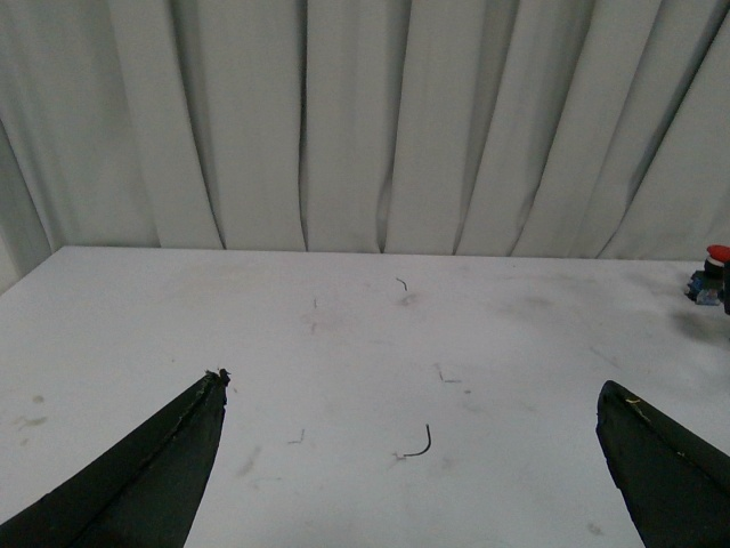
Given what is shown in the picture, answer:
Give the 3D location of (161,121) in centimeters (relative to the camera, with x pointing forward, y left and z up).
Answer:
(55.3, 25.0, 19.5)

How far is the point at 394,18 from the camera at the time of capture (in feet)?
1.66

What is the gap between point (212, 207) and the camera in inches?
25.46

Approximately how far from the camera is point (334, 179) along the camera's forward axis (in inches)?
24.24

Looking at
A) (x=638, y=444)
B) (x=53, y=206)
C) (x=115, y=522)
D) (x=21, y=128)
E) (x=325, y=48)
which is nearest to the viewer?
(x=115, y=522)

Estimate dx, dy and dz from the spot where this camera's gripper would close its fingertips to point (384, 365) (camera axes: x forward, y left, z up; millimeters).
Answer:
(387, -12, -70)

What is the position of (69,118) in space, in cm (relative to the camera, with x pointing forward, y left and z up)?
(56.1, 37.0, 20.2)

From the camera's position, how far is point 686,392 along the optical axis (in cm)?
47.4

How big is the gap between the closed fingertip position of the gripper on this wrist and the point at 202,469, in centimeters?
4.6

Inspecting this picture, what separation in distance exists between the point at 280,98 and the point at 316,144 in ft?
0.23

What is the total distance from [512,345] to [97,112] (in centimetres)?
57.8

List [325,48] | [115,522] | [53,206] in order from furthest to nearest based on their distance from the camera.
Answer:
[53,206] > [325,48] > [115,522]

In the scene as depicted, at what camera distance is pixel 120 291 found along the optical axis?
1.926 feet

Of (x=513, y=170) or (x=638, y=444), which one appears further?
(x=513, y=170)

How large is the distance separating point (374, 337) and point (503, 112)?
0.32 meters

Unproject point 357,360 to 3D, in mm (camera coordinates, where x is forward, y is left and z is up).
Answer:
(495, 9, -86)

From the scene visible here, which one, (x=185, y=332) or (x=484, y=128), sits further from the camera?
(x=484, y=128)

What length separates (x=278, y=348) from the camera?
506mm

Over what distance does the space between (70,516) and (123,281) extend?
0.62 m

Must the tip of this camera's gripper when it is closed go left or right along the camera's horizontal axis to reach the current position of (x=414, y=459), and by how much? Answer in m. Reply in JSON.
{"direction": "right", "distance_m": 0.033}

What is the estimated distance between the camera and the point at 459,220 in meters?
0.67

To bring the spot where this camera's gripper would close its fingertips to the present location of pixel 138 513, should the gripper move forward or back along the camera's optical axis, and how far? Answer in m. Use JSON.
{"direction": "back", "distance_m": 0.033}

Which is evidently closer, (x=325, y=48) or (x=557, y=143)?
(x=325, y=48)

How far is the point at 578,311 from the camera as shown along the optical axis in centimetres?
59.3

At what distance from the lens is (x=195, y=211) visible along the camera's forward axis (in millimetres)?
638

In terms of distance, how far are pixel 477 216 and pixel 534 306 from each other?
0.502ft

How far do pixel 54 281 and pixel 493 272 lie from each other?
0.61 metres
